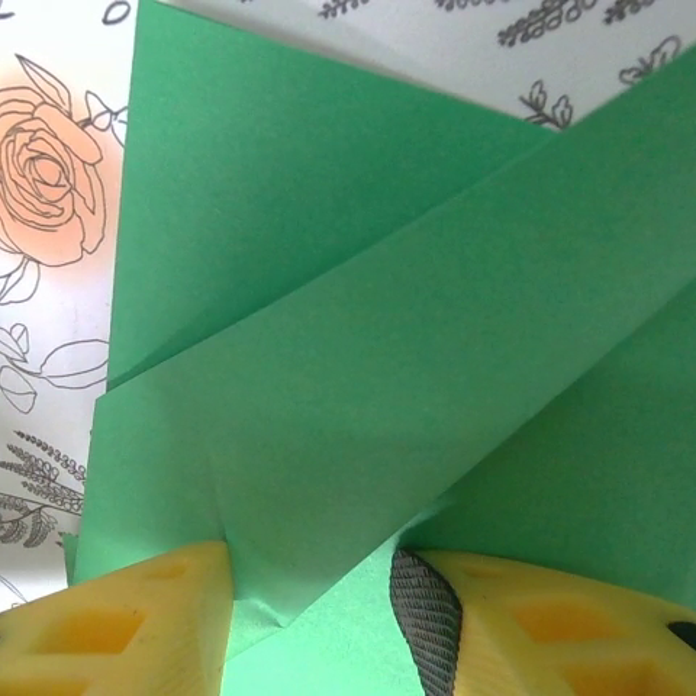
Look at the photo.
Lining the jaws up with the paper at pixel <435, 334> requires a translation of 1.2 cm to the right and 4.5 cm up.
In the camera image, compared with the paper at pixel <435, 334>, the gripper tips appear lower.
